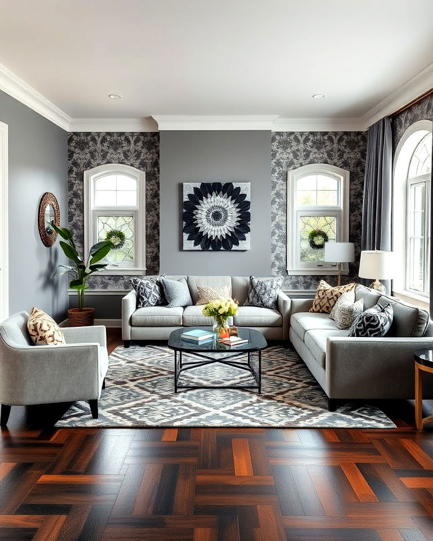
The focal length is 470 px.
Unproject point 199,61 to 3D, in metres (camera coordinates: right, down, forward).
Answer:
(-0.15, -1.94, 4.33)

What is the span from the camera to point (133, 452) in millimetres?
2900

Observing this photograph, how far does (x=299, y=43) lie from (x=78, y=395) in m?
3.32

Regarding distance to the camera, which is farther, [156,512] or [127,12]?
[127,12]

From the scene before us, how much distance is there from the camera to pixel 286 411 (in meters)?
3.60

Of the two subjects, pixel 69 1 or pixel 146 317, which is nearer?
pixel 69 1

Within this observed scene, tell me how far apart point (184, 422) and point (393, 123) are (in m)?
4.44

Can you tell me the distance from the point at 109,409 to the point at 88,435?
451 mm

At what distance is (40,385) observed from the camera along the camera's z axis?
10.7 feet

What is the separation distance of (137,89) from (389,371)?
154 inches

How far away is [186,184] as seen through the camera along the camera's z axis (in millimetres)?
6516

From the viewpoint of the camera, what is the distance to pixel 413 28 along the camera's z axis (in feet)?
11.8

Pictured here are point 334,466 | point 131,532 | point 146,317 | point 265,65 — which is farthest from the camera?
point 146,317

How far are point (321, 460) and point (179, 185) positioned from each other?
457 cm

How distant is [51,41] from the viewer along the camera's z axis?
3871 millimetres

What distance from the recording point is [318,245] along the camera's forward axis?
6762mm

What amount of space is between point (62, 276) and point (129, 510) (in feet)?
15.9

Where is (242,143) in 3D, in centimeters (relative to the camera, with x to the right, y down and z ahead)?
(37, -178, 652)

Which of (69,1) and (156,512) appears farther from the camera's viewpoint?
(69,1)

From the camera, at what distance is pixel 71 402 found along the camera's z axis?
3756 mm

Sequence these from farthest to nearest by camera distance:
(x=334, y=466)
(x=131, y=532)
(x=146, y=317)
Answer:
(x=146, y=317) > (x=334, y=466) > (x=131, y=532)

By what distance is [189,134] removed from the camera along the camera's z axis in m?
6.51

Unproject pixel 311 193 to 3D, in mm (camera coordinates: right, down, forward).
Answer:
(1378, -1124, 6766)
